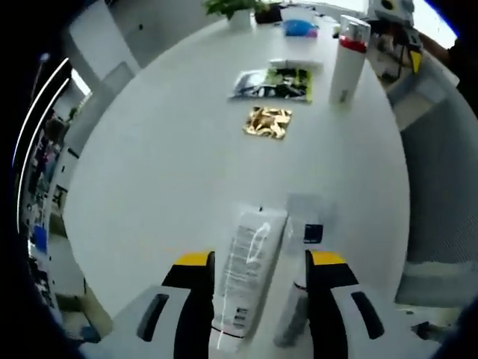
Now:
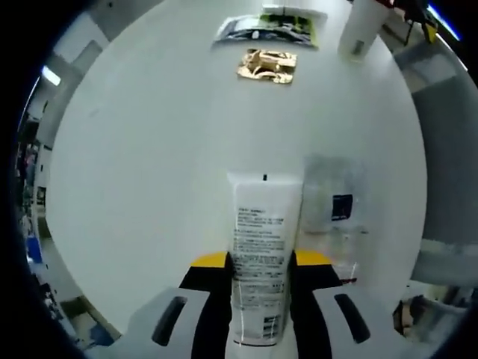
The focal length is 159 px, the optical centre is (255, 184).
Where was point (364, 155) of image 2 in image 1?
[339, 193]
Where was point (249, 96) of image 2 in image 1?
[251, 148]
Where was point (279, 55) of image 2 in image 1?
[277, 113]
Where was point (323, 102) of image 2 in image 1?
[308, 151]
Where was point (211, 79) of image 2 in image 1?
[225, 132]
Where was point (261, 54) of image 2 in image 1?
[263, 113]
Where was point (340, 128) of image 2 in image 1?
[319, 172]
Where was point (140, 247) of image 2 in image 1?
[160, 251]
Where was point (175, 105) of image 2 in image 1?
[198, 150]
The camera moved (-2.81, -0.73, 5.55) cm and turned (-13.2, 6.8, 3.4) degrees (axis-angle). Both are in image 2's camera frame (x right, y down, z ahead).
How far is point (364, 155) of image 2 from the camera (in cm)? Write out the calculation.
Match in image 1: (339, 193)
Lens distortion: too large to triangulate
Depth by eye ~ 13.0 cm
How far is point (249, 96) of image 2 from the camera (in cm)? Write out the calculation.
Match in image 1: (251, 148)
Lens distortion: too large to triangulate
Depth by eye ~ 14.3 cm
